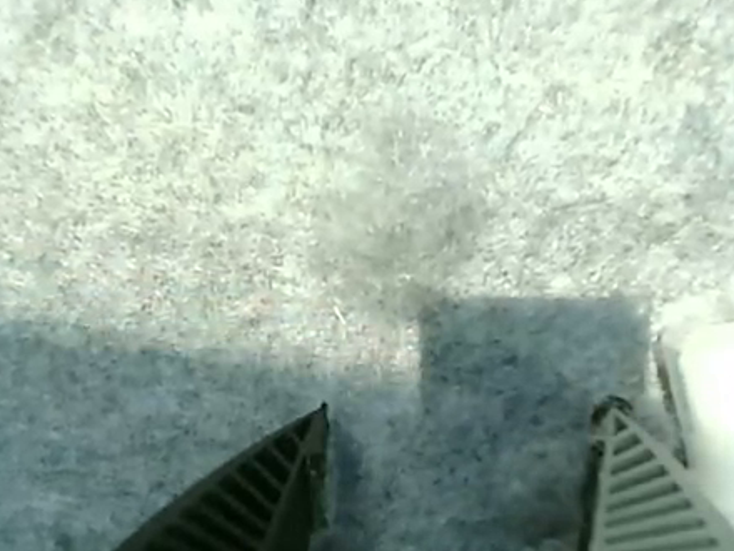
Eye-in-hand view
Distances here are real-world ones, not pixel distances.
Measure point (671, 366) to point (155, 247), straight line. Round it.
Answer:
Roughly 9 cm in a straight line.
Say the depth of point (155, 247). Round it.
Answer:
Somewhere near 12 cm.
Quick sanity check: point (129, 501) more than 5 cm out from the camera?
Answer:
yes
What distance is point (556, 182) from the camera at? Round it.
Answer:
That's 12 cm.
